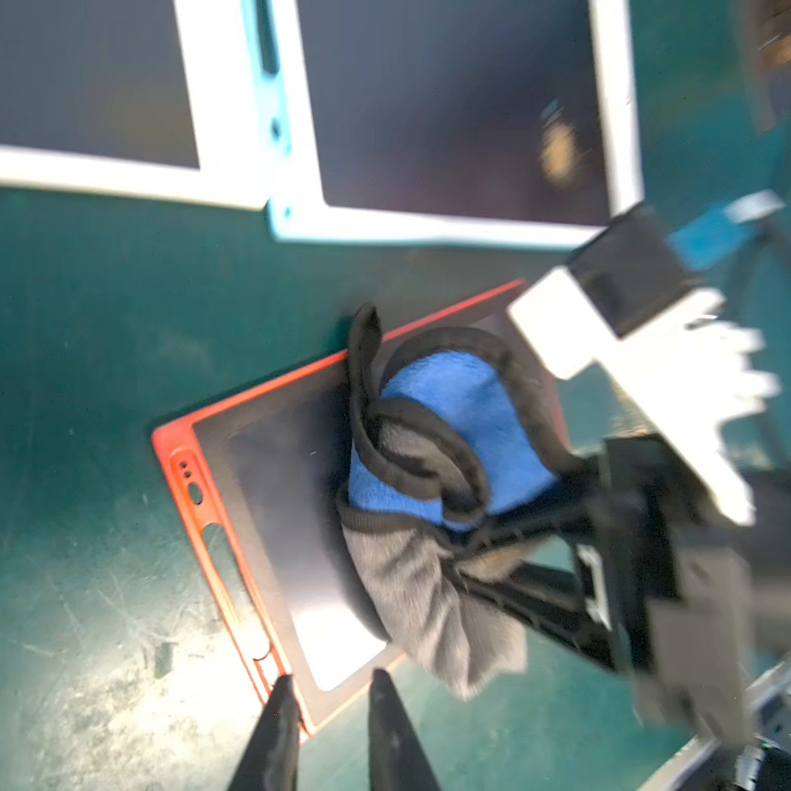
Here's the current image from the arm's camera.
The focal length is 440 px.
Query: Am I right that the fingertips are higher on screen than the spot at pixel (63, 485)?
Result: No
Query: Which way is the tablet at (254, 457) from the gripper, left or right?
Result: Left
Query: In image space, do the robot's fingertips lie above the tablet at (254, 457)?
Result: No
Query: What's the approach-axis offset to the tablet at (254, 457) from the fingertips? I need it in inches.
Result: Around 3.7 inches
